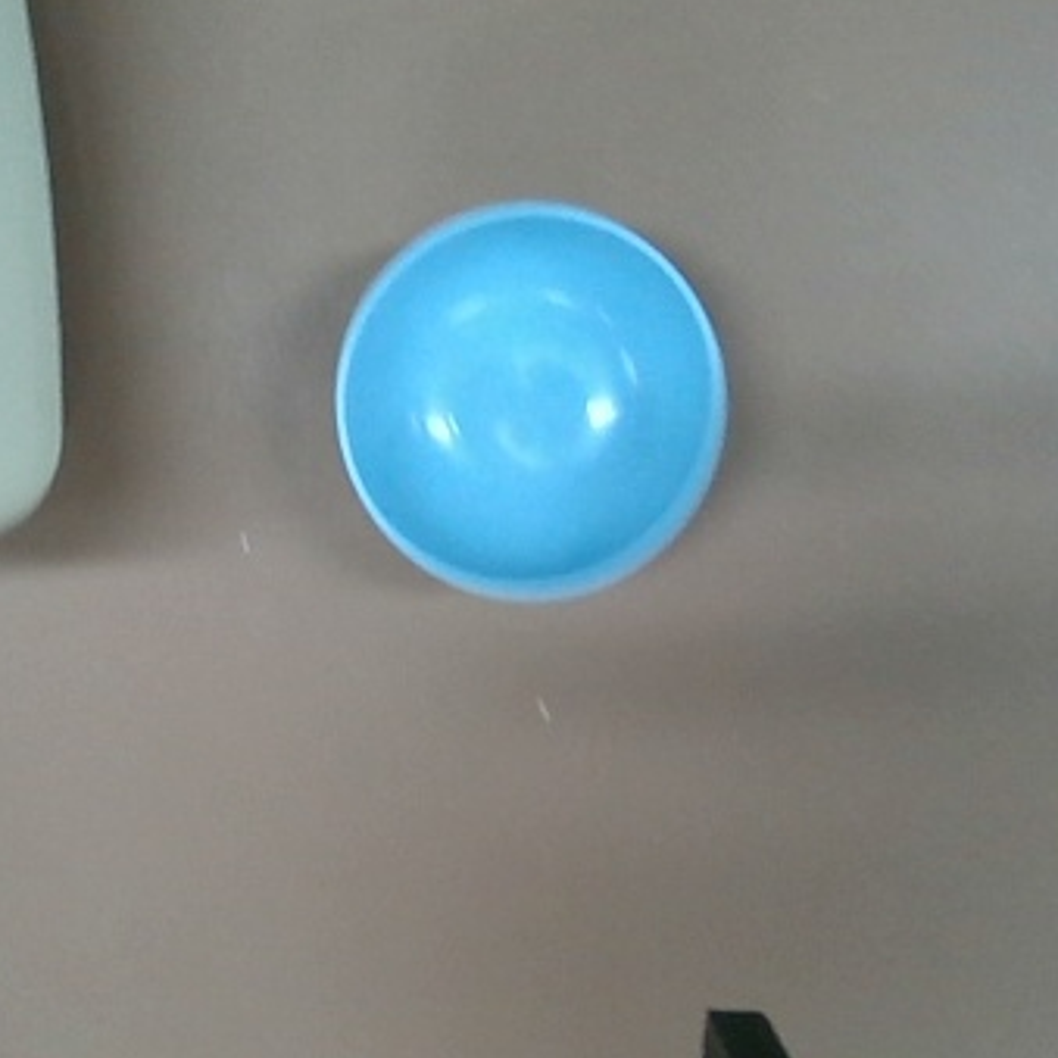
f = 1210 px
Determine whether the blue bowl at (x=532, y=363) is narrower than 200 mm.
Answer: yes
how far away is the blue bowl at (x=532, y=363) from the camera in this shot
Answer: 17.9 in
